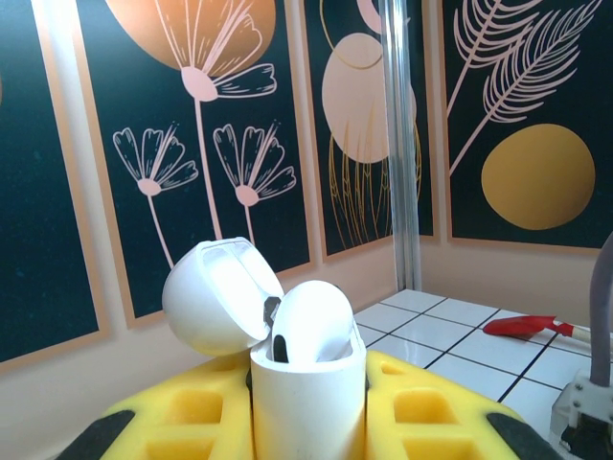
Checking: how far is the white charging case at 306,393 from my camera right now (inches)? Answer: Estimated at 2.4 inches.
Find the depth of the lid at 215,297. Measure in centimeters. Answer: Maybe 7.0 centimeters.
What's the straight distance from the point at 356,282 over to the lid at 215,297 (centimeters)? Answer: It comes to 71.8 centimeters.
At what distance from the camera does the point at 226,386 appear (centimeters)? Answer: Approximately 7.3 centimeters.
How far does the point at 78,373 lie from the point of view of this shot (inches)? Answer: I'd say 17.6 inches.
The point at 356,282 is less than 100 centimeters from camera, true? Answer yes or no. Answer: Yes
